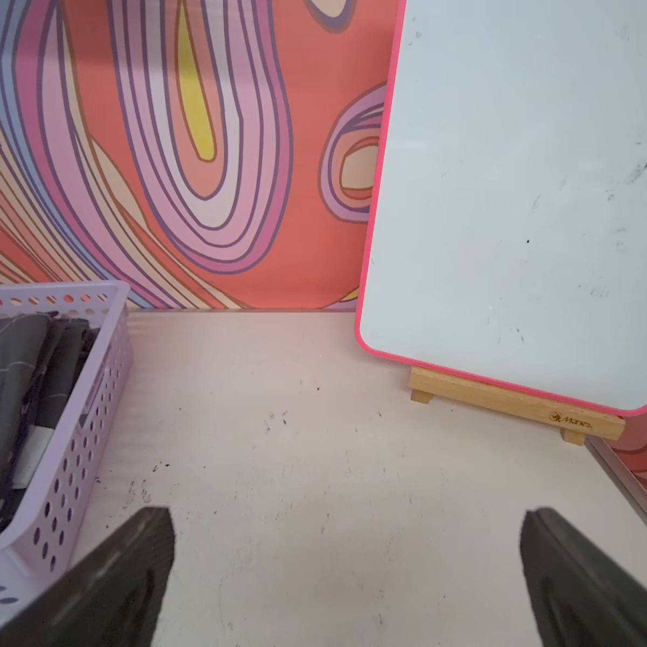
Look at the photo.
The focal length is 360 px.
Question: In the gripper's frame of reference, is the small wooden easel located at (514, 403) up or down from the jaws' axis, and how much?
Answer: Down by 13.1 centimetres.

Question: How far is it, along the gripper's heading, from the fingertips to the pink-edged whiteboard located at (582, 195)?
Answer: 23.2 centimetres.

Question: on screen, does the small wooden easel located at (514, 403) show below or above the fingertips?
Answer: Above.

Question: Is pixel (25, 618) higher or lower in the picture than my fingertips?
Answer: Lower.

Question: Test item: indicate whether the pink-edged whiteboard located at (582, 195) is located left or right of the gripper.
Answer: Right.

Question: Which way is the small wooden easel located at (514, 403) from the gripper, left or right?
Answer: Right.

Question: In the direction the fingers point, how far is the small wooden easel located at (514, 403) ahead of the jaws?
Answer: 21.7 centimetres.

